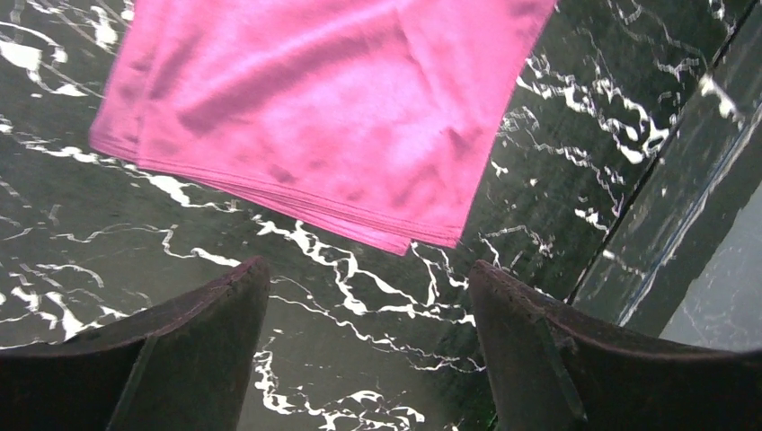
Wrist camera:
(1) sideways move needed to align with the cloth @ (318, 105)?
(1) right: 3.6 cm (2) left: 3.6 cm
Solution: 2
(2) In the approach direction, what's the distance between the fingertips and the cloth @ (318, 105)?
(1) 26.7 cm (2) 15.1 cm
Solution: 2
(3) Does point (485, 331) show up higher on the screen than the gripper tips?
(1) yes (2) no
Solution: 2
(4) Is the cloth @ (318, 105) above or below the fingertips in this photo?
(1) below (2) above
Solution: 2
